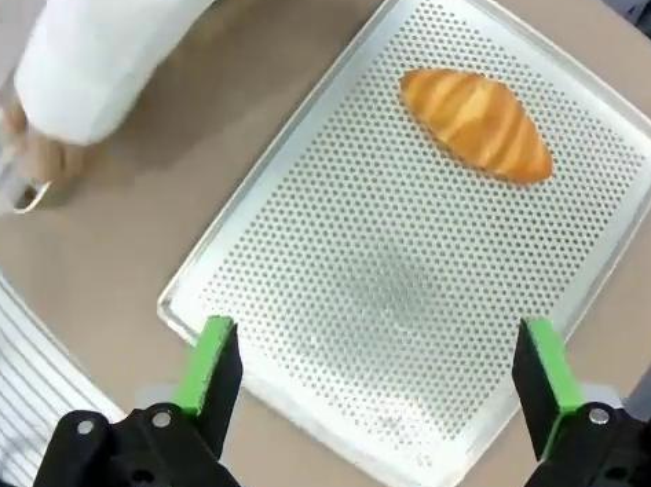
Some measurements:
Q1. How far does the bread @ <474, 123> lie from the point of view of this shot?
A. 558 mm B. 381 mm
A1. B.

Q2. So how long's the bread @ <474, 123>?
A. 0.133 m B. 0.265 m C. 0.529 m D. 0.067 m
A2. A.

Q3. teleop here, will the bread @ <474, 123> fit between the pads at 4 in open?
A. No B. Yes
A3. B.

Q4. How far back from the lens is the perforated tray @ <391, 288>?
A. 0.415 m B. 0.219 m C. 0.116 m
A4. A.

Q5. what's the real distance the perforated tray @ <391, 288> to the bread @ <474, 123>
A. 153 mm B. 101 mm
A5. A.

